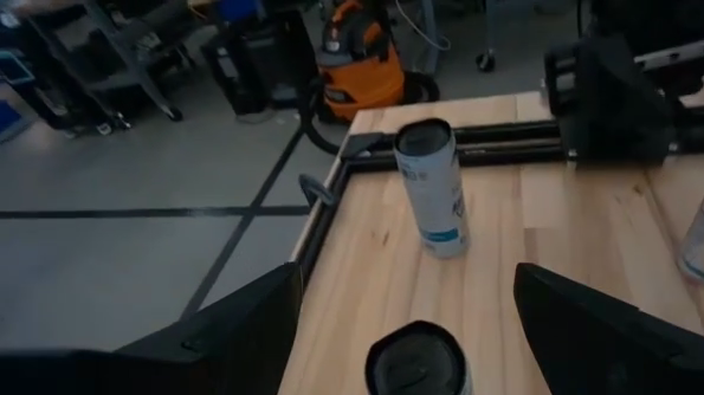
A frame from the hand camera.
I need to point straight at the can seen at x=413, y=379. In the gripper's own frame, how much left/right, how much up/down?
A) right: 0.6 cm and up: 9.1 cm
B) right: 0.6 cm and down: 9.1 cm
B
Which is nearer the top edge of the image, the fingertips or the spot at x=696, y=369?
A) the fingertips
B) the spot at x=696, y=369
A
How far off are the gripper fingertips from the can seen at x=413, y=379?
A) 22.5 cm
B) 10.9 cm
B
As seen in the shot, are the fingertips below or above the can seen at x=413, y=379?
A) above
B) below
A
